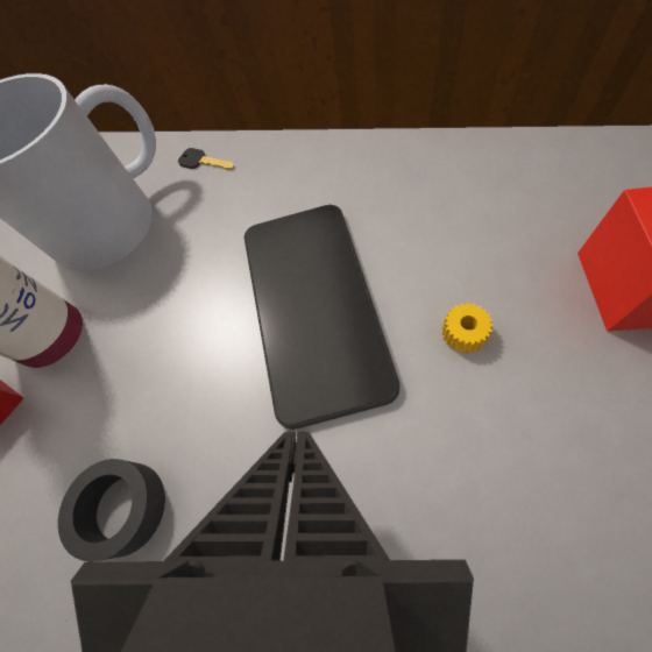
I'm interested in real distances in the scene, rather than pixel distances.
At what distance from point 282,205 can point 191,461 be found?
0.632ft

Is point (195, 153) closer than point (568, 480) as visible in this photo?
No

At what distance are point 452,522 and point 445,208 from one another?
7.93 inches

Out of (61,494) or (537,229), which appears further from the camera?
(537,229)

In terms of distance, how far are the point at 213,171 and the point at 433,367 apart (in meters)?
0.24

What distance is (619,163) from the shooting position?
0.28 metres

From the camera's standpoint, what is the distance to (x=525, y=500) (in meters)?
0.19

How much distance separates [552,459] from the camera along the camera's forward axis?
0.20m

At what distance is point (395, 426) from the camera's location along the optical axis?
8.53 inches

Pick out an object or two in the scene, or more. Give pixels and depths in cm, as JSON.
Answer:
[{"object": "key", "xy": [199, 158], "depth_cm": 33.2}, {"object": "mug", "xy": [70, 172], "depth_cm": 23.8}, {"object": "phone", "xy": [317, 319], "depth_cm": 24.3}, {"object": "gear", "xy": [470, 321], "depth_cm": 22.9}]

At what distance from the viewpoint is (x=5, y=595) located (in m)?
0.21

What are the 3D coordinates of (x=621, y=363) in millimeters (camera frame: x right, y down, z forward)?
(164, 21, 215)

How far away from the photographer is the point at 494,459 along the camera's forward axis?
20.3 cm

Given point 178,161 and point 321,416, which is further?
point 178,161

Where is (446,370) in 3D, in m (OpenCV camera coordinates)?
(0.070, 0.026, 0.227)

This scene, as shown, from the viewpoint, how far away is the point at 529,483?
0.20 metres

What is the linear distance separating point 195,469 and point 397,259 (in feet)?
0.60

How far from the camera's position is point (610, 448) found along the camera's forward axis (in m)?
0.20
